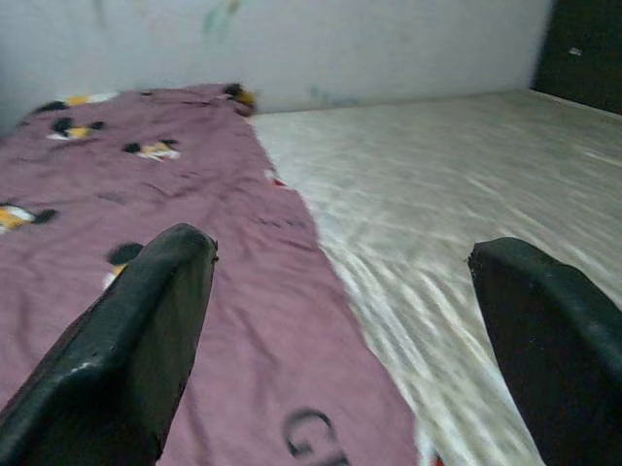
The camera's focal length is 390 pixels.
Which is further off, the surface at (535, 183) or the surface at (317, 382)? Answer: The surface at (535, 183)
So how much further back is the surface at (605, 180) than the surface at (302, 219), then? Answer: 161 mm
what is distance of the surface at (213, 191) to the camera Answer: 761 mm
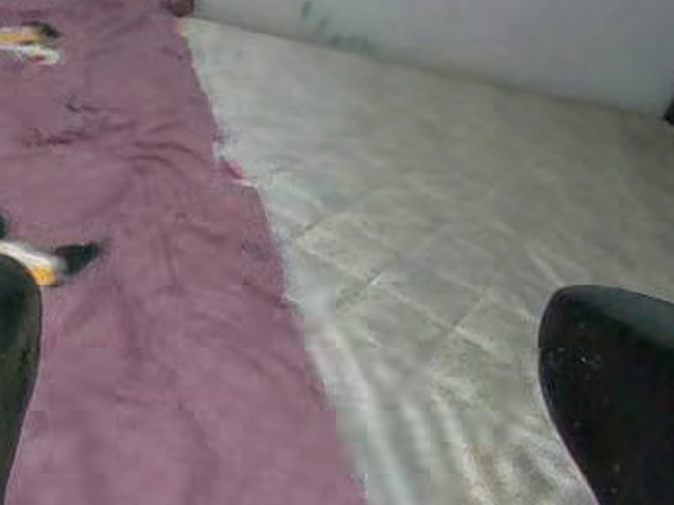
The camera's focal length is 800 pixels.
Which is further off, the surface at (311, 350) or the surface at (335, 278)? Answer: The surface at (335, 278)
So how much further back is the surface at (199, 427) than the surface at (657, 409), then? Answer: 491 mm
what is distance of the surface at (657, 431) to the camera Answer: 82 mm
